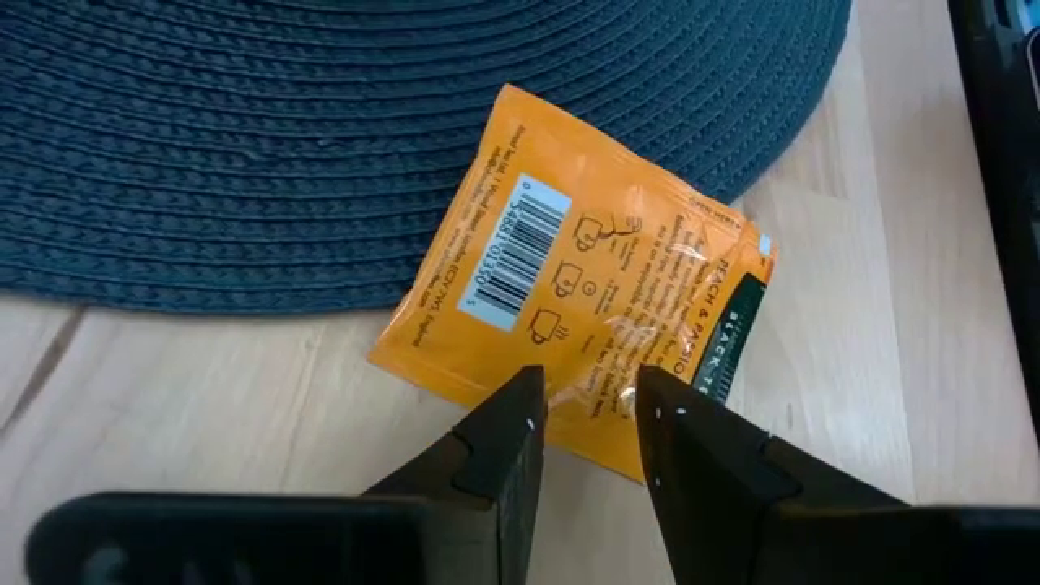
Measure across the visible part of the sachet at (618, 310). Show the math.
True span ≈ 7.0 cm
Opposite edges: (442, 223), (737, 370)
Apparent span = √((737 − 442)² + (370 − 223)²) = 330 px
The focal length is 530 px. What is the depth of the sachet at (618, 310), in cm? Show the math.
Depth = focal length × true span / apparent span = 530 × 7.0 / 330 = 11.2 cm
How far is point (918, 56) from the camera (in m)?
0.18
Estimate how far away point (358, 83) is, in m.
0.12
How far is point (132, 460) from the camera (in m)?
0.09
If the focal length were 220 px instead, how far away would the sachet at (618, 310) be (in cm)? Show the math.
Depth = focal length × true span / apparent span = 220 × 7.0 / 330 = 4.7 cm
